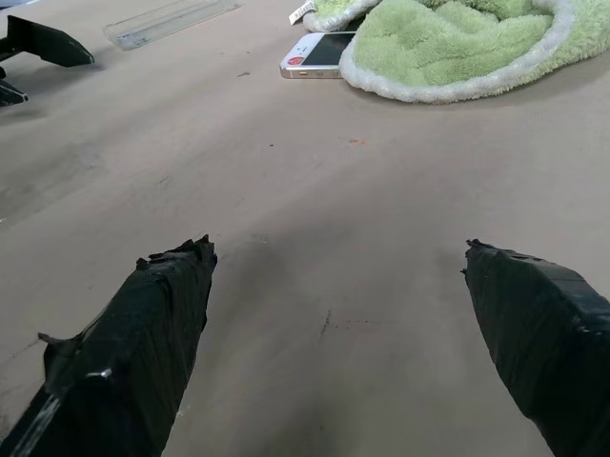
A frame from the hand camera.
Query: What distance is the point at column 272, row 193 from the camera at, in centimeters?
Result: 15.7cm
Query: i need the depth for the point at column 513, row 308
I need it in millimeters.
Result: 78mm
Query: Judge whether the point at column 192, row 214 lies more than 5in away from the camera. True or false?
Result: true
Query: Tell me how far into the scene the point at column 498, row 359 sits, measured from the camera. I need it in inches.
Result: 3.2in
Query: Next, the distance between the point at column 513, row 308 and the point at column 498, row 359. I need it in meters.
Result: 0.013m
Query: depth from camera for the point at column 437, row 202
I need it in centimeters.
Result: 13.6cm
